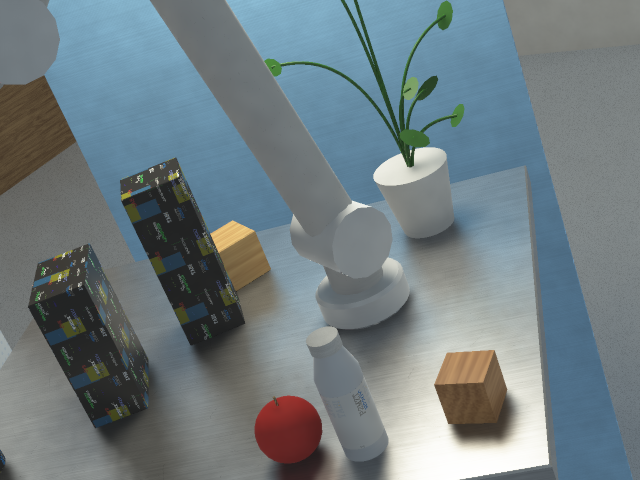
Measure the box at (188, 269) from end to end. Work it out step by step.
True span ≈ 21.4 cm
Endpoints: (145, 170), (217, 334)
Apparent span = √((217 − 145)² + (334 − 170)²) = 179 px
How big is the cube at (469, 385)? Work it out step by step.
True span ≈ 6.6 cm
Endpoints: (468, 351), (472, 423)
Apparent span = √((472 − 468)² + (423 − 351)²) = 72 px
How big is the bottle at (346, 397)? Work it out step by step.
True span ≈ 13.3 cm
Endpoints: (318, 329), (372, 458)
Apparent span = √((372 − 318)² + (458 − 329)²) = 140 px
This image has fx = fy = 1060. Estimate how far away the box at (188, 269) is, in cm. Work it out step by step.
Distance from the camera = focal length × true span ÷ apparent span = 1060 × 21.4 ÷ 179 = 126.7 cm
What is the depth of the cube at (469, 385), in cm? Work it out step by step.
Distance from the camera = focal length × true span ÷ apparent span = 1060 × 6.6 ÷ 72 = 97.2 cm
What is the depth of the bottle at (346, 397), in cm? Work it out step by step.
Distance from the camera = focal length × true span ÷ apparent span = 1060 × 13.3 ÷ 140 = 100.7 cm
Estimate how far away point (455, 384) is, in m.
0.96
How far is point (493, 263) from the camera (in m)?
1.21
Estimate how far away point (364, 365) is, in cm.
111.7
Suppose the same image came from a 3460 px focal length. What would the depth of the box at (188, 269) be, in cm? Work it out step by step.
Distance from the camera = focal length × true span ÷ apparent span = 3460 × 21.4 ÷ 179 = 413.7 cm
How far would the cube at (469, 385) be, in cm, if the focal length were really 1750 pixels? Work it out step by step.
Distance from the camera = focal length × true span ÷ apparent span = 1750 × 6.6 ÷ 72 = 160.4 cm
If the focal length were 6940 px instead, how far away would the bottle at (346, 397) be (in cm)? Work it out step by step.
Distance from the camera = focal length × true span ÷ apparent span = 6940 × 13.3 ÷ 140 = 659.3 cm
